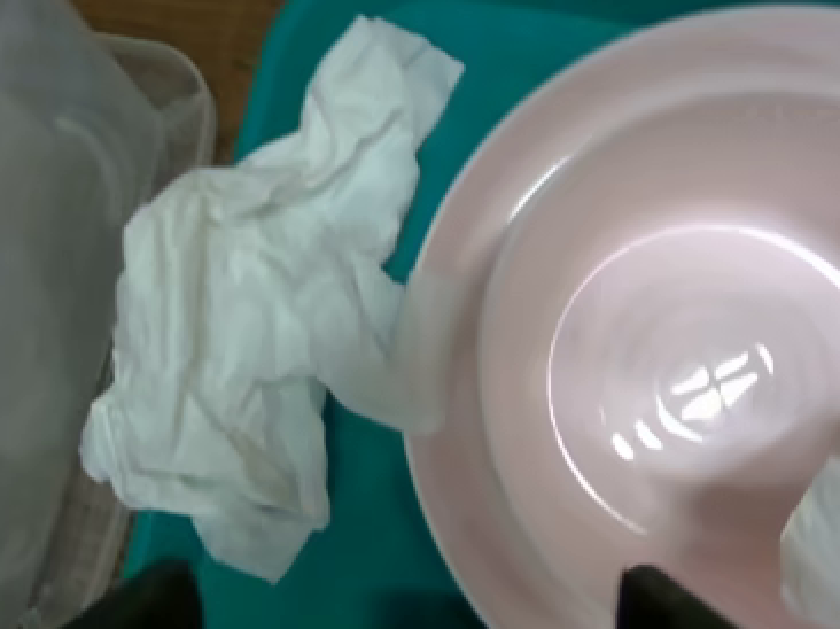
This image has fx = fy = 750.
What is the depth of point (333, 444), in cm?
20.6
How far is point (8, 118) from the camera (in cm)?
18.0
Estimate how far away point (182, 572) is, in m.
0.09
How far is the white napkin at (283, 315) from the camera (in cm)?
20.1
